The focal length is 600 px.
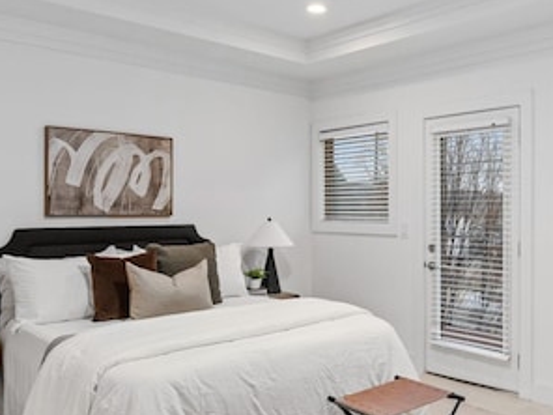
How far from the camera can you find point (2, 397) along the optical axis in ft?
11.8

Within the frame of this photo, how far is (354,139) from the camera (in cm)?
522

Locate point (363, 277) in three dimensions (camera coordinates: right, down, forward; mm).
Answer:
(761, 609, 5074)

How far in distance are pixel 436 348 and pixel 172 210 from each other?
90.8 inches

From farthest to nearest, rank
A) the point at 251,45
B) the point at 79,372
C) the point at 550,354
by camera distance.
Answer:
the point at 251,45 → the point at 550,354 → the point at 79,372

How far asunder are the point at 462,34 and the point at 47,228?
121 inches

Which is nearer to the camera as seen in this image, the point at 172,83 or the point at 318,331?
the point at 318,331

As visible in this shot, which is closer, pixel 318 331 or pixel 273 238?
pixel 318 331

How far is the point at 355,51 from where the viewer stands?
450 centimetres

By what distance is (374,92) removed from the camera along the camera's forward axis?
4.99m

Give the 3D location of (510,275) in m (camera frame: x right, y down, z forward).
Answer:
(1.64, 0.48, 4.01)

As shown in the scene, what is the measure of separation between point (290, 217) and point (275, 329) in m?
2.57

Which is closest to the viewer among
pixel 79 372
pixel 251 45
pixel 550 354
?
pixel 79 372

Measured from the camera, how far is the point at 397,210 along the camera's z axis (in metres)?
4.79

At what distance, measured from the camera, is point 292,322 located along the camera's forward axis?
3.01 meters

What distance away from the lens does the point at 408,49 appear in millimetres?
4414

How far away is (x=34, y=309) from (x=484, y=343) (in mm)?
2980

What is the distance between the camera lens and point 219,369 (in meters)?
2.45

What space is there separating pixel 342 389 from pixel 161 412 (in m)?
0.91

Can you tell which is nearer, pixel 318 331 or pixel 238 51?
pixel 318 331

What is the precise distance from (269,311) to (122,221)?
162 cm

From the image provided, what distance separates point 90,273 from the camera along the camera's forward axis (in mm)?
3698

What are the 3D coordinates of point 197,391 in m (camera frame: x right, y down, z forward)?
(-0.30, 0.72, 2.35)
